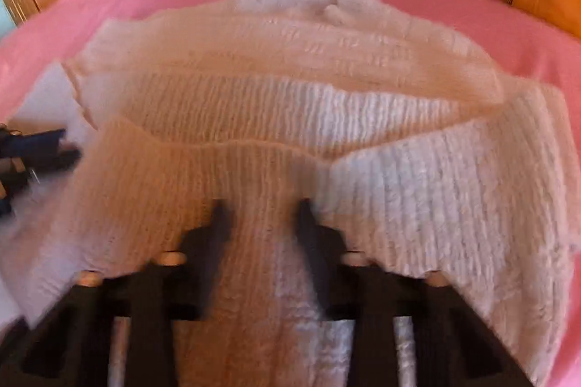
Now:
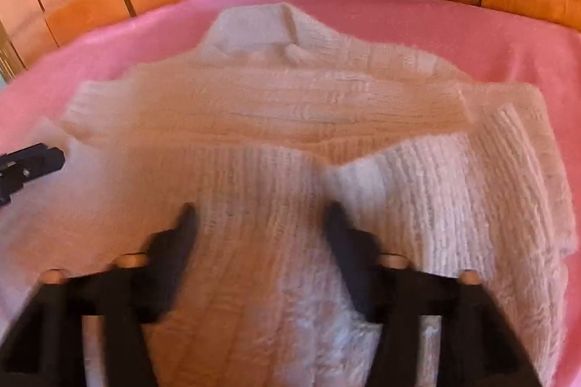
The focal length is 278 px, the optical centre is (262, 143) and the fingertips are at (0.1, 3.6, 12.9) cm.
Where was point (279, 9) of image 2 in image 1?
out of view
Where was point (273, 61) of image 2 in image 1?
[312, 19]
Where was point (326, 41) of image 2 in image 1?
[367, 7]
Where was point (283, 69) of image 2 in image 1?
[323, 27]
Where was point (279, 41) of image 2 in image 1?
[319, 0]
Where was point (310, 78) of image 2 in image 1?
[352, 39]
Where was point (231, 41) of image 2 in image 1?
out of view
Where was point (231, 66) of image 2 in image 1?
[269, 18]
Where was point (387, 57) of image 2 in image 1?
[426, 32]
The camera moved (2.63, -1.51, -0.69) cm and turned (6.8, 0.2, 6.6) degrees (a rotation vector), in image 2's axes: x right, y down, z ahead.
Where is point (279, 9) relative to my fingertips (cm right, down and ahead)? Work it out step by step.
Same point in image 1: out of view, so can't triangulate
Estimated depth ≈ 25.0 cm
Right of the camera ≈ 1.6 cm
Down from the camera ≈ -13.2 cm
Offset = (right, down, depth) − fingertips = (1.6, -13.2, 25.0) − (0.1, 3.6, 12.9) = (1.5, -16.8, 12.1) cm
Would closing now pinch that exact spot? no
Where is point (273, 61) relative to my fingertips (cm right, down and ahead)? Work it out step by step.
Same point in image 1: (312, 19)
Lens distortion: too large to triangulate
Estimated depth ≈ 23.4 cm
Right of the camera ≈ 0.9 cm
Down from the camera ≈ -7.1 cm
Offset = (right, down, depth) − fingertips = (0.9, -7.1, 23.4) − (0.1, 3.6, 12.9) = (0.8, -10.7, 10.5) cm
Would closing now pinch that exact spot? no
